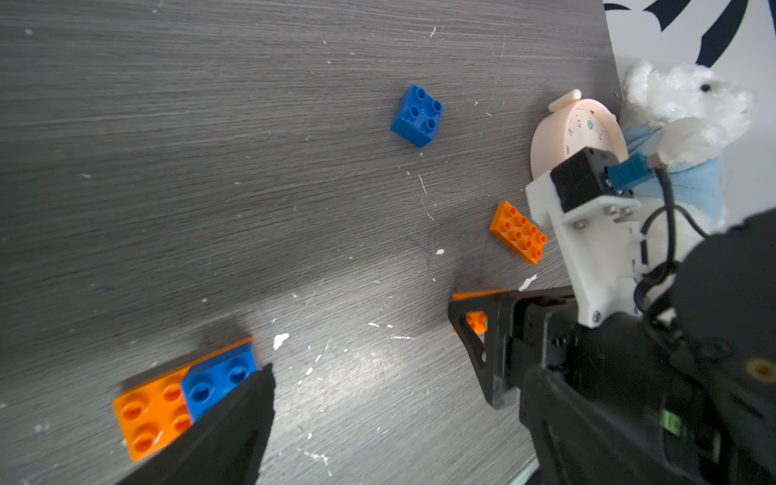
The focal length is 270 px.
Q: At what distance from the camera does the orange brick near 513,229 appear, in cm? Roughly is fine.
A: 26 cm
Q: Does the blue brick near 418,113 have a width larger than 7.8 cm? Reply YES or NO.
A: NO
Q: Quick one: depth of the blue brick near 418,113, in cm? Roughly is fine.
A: 21 cm
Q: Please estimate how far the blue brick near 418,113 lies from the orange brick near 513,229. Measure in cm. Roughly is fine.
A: 14 cm
